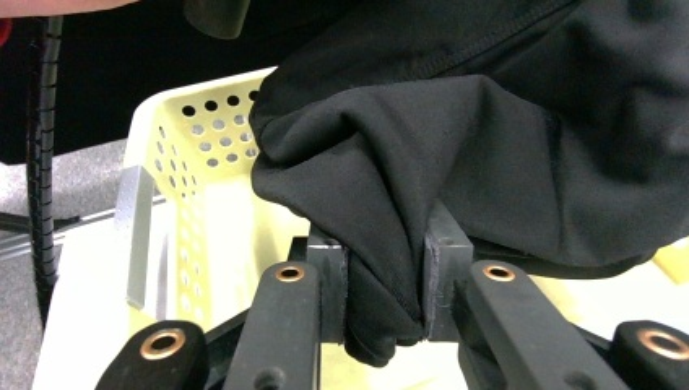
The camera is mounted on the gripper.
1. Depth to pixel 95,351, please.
0.206 meters
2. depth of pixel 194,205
0.250 meters
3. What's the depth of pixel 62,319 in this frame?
0.219 meters
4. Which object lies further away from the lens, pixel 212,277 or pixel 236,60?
pixel 236,60
